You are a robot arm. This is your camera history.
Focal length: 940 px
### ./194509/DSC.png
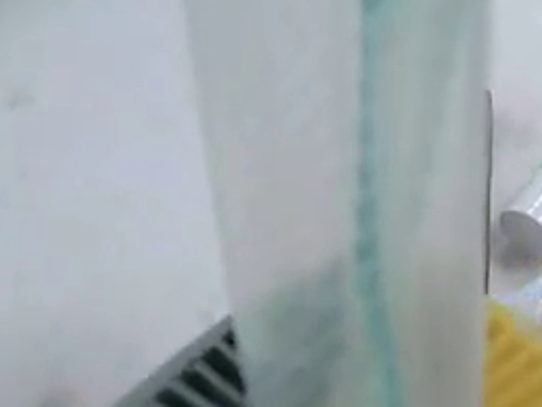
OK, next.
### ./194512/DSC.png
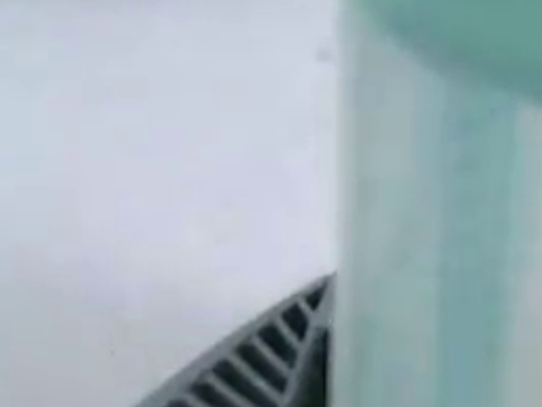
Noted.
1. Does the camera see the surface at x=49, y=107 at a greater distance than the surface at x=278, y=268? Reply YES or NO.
YES
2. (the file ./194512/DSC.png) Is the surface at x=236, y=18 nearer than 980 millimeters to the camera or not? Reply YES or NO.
YES
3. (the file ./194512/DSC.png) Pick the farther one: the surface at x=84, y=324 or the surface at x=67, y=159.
Given the surface at x=84, y=324 and the surface at x=67, y=159, the farther one from the lens is the surface at x=67, y=159.
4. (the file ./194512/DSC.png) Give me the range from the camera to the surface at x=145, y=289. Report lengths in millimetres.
The range from the camera to the surface at x=145, y=289 is 308 millimeters.
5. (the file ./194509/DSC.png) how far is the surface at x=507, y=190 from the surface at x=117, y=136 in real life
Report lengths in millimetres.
The distance from the surface at x=117, y=136 to the surface at x=507, y=190 is 148 millimeters.
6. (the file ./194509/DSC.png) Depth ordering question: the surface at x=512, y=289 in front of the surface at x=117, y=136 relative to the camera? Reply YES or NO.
YES
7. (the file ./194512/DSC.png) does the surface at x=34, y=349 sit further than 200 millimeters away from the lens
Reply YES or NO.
YES
